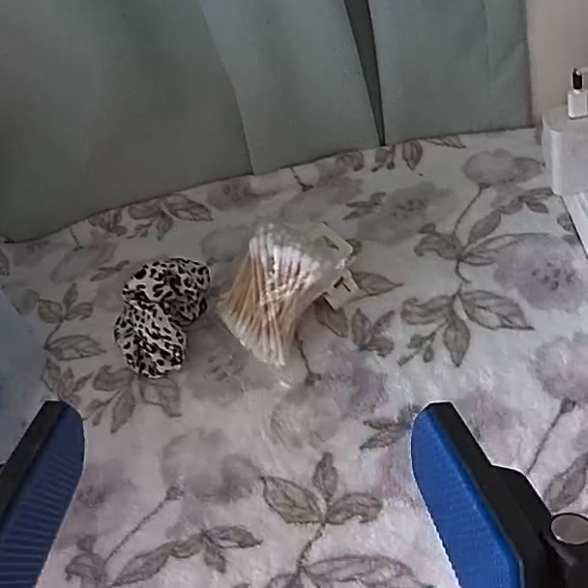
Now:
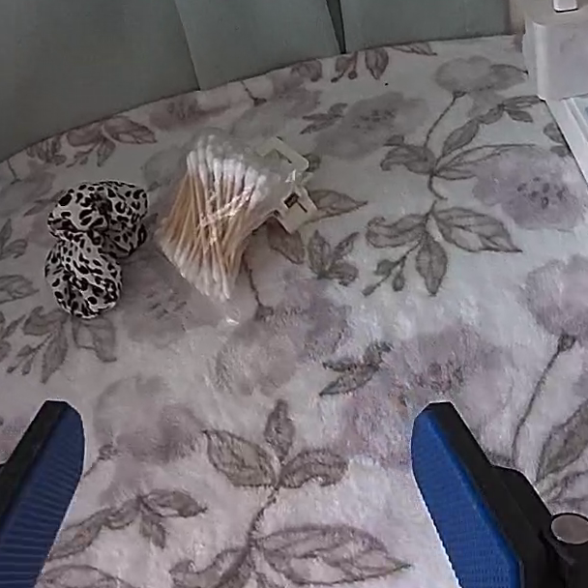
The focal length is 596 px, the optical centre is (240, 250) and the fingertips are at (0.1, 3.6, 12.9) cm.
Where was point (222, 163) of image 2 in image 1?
[282, 250]
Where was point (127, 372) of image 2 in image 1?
[191, 426]
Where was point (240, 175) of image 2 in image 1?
[296, 261]
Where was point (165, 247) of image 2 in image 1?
[226, 318]
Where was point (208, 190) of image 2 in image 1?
[268, 272]
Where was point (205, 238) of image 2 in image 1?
[264, 313]
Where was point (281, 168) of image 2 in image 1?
[332, 255]
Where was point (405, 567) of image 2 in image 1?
out of view
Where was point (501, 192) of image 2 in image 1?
[518, 277]
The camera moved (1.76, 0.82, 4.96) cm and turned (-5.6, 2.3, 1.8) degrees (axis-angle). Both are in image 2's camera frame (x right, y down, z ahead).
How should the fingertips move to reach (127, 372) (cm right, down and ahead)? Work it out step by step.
Same point in image 1: (191, 426)
Lens distortion: small
Corrected for the turn = (191, 426) rotated by (5.6, -2.3, -1.8) degrees = (173, 367)
Shift in x = 173 − 127 = 46 px
Pixels from centre = 173 − 240 = -67 px
Depth = (focal length × move right − pixels from centre × move ahead) ÷ shift = (596 × 1.76 − (-67) × 4.96) ÷ 46 = (1048.96 − (-332.32)) ÷ 46 = 1381.28 ÷ 46 = 30.0 cm
Right of the camera ≈ -5.9 cm
Down from the camera ≈ 6.3 cm
From the fingertips = (right, down, depth) − fingertips = (-5.9, 6.3, 30.0) − (0.1, 3.6, 12.9) = (-6.0, 2.7, 17.1) cm
Is that point where the fingertips would close? no
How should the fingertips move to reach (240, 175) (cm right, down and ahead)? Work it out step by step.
Same point in image 1: (296, 261)
Lens distortion: small
Corrected for the turn = (296, 261) rotated by (5.6, -2.3, -1.8) degrees = (271, 201)
Shift in x = 271 − 240 = 31 px
Pixels from centre = 271 − 240 = 31 px
Depth = (focal length × move right − pixels from centre × move ahead) ÷ shift = (596 × 1.76 − 31 × 4.96) ÷ 31 = (1048.96 − 153.76) ÷ 31 = 895.2 ÷ 31 = 28.9 cm
Right of the camera = (x − centre x) × depth ÷ focal length = (240 − 240) × 28.9 ÷ 596 = 0.0 cm
Down from the camera = (y − centre y) × depth ÷ focal length = (175 − 250) × 28.9 ÷ 596 = -3.6 cm
From the fingertips = (right, down, depth) − fingertips = (0.0, -3.6, 28.9) − (0.1, 3.6, 12.9) = (-0.1, -7.2, 16.0) cm
Is that point where the fingertips would close? no
